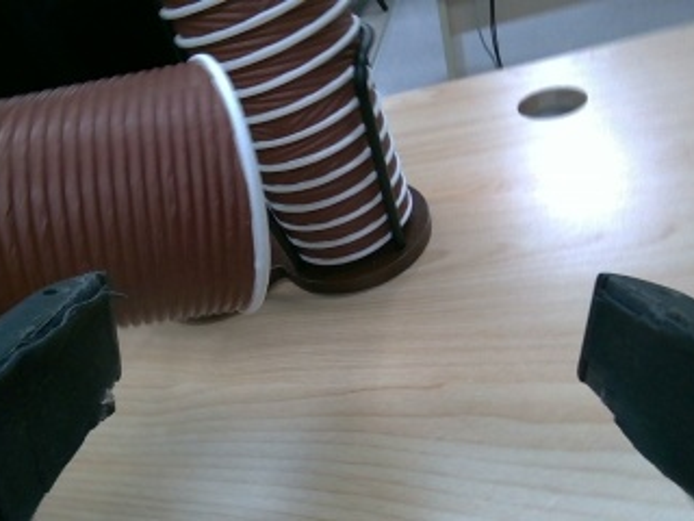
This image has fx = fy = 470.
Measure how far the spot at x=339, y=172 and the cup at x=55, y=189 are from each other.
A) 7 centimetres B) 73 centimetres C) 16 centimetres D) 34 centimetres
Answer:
C
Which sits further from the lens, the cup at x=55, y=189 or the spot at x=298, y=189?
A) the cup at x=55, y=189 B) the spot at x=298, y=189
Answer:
B
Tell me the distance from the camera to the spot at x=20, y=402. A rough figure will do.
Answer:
6 centimetres
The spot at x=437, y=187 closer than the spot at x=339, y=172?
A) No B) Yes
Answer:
A
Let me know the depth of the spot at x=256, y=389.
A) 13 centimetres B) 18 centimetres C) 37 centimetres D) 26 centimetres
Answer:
D
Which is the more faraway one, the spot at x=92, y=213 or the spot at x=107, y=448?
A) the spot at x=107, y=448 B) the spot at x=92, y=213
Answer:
A
